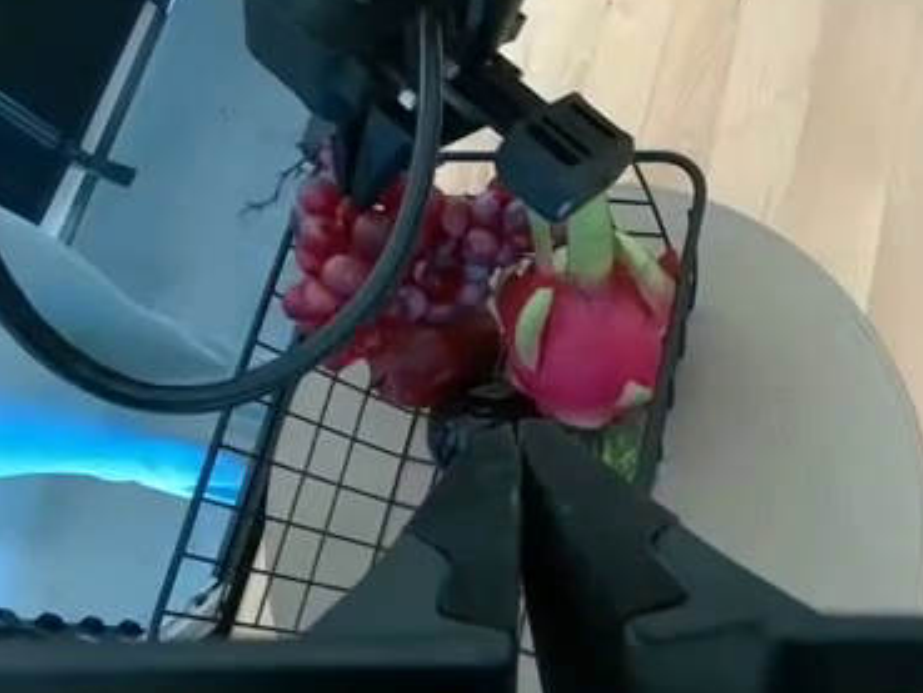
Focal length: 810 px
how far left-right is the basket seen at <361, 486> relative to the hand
About 2.2in to the left.

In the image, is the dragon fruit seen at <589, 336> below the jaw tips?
No.

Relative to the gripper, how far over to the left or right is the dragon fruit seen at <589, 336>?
2.4in to the right to line up with the dragon fruit seen at <589, 336>.

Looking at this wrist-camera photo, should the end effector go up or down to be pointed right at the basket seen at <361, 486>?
I'd say down.

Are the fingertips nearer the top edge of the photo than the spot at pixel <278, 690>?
Yes.

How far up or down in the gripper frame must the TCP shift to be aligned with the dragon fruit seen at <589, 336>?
The TCP, moving up or down in the gripper's frame to center on the dragon fruit seen at <589, 336>, needs to go 2.9in down.

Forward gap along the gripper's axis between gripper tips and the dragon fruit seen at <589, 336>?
About 9.6in.

